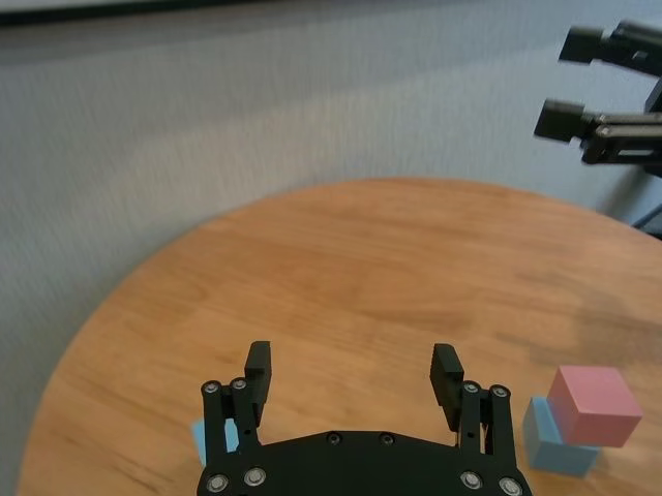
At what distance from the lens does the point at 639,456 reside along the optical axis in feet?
0.796

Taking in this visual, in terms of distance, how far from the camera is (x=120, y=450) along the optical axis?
0.887 feet

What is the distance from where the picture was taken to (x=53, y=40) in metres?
0.369

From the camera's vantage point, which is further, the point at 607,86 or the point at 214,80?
the point at 607,86

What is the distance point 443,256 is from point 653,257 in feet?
0.669

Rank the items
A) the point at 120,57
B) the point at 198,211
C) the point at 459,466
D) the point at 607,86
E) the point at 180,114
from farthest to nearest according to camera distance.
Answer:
the point at 607,86 → the point at 198,211 → the point at 180,114 → the point at 120,57 → the point at 459,466

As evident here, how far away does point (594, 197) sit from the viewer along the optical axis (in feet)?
4.430

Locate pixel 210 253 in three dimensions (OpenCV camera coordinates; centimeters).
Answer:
(-13.3, 0.2, 46.7)

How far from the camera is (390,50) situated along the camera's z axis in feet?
1.961

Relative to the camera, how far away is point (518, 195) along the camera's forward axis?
0.525 m

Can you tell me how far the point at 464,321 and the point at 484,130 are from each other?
1.969 ft

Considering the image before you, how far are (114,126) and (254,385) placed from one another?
1.276ft

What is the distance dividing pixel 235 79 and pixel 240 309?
0.922ft

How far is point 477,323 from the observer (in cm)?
34.4

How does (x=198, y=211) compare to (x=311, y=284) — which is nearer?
(x=311, y=284)

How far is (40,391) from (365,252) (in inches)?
17.31

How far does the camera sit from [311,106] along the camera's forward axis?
0.562 metres

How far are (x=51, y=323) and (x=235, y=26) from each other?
40.8cm

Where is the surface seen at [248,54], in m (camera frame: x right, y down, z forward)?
(-0.092, -0.235, 0.479)

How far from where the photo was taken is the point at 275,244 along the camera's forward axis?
47.4cm

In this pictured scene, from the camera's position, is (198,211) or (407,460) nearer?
(407,460)

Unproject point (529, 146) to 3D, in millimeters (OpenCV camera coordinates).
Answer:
(479, -250, 951)

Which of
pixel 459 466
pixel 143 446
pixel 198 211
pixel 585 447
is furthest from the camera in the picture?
pixel 198 211
